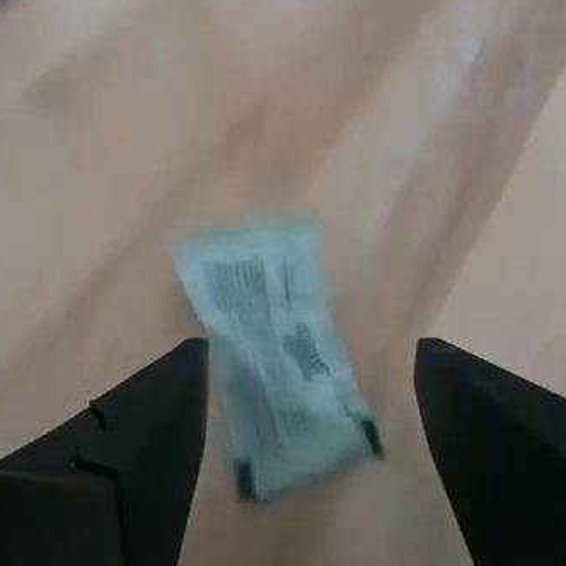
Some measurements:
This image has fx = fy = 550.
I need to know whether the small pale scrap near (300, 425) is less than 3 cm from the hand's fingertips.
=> Yep.
